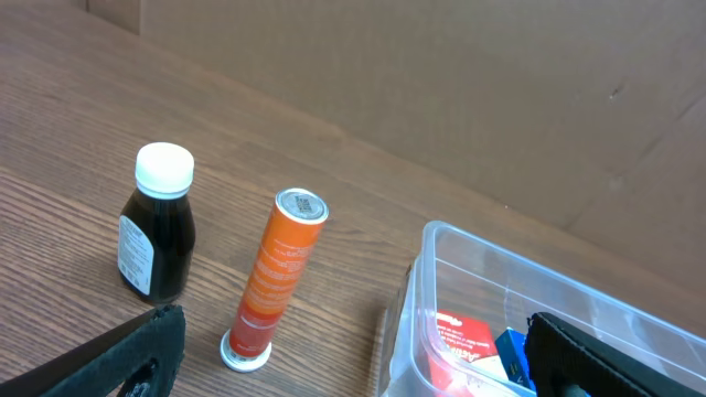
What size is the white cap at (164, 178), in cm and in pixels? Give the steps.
True span ≈ 3.5 cm
Edges: (164, 142), (164, 199)
Span in pixels = 199 - 142 = 57 px
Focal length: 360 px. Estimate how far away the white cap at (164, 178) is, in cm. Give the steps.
Depth = focal length · true span / span in pixels = 360 · 3.5 / 57 = 22.1 cm
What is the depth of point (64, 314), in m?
0.224
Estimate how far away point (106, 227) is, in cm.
28.5
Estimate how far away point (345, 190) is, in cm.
46.9
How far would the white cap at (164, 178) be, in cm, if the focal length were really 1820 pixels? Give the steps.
Depth = focal length · true span / span in pixels = 1820 · 3.5 / 57 = 111.8 cm
